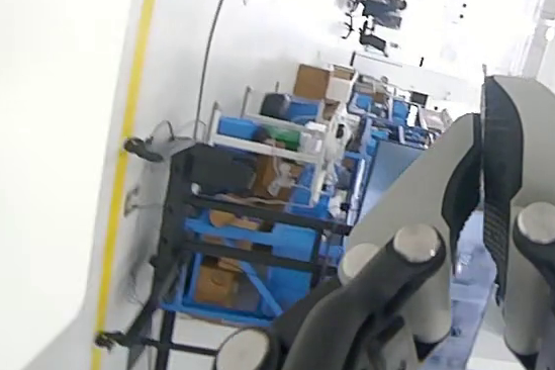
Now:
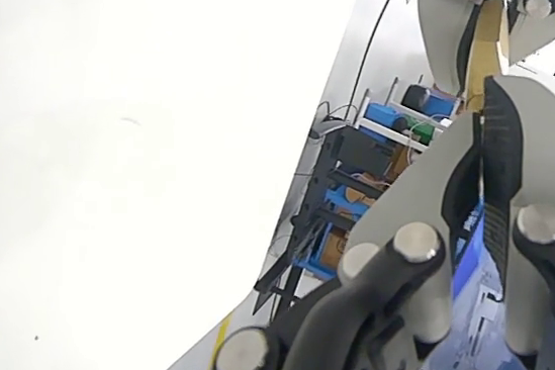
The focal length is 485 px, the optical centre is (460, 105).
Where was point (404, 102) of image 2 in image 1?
[263, 112]
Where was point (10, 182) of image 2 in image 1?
out of view
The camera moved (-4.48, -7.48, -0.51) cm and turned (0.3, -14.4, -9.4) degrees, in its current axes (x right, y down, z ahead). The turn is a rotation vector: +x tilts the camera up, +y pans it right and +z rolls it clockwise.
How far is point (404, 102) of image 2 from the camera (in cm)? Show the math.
In image 1: (263, 112)
Lens distortion: small
With the camera's turn undone = (263, 112) rotated by (-0.3, 14.4, 9.4) degrees = (395, 93)
Shift in x = 395 - 404 = -9 px, too small to triangulate
Estimated depth: about 439.7 cm
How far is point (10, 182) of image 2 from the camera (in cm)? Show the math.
In image 1: out of view, so can't triangulate
Estimated depth: about 23.5 cm
